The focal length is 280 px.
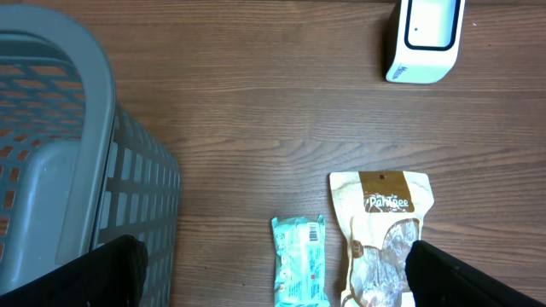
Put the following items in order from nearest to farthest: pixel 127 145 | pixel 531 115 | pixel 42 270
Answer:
pixel 127 145 → pixel 42 270 → pixel 531 115

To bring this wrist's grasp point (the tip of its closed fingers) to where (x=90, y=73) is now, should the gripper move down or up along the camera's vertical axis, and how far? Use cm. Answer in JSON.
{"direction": "up", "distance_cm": 8.1}

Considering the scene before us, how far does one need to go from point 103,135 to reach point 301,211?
31.3 cm

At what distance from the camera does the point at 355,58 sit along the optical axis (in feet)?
1.521

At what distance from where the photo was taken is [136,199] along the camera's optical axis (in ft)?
0.788

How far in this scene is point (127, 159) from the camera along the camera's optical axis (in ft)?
0.715

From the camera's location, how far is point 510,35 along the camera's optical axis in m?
0.469

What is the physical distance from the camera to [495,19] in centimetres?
47.4

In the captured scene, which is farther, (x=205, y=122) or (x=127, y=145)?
(x=205, y=122)

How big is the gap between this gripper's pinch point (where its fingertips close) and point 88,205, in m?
0.115

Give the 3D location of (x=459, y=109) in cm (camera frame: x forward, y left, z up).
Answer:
(44.6, -30.0, 7.3)

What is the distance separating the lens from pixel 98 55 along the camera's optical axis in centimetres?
16.2

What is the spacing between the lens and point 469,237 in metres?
0.410

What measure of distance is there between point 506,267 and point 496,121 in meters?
0.223

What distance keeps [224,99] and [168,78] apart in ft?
0.337

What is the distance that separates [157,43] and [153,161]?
28.5 centimetres

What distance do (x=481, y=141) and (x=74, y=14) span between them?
722 mm

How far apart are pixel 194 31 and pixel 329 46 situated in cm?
23.5

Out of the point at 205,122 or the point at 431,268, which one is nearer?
the point at 431,268

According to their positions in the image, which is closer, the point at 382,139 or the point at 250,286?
the point at 250,286

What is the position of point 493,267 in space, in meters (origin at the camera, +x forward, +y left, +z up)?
(0.402, -0.321, -0.165)

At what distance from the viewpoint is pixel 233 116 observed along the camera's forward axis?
1.471 feet

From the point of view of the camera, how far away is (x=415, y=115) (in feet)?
1.460

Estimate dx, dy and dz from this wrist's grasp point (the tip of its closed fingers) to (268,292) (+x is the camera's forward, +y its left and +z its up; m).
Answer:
(0.305, 0.008, -0.166)

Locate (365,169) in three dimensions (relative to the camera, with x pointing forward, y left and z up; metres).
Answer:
(0.430, -0.142, -0.023)

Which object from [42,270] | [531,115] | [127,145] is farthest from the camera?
[531,115]

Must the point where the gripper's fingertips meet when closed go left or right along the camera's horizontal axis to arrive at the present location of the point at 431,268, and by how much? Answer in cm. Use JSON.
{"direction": "right", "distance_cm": 4.8}
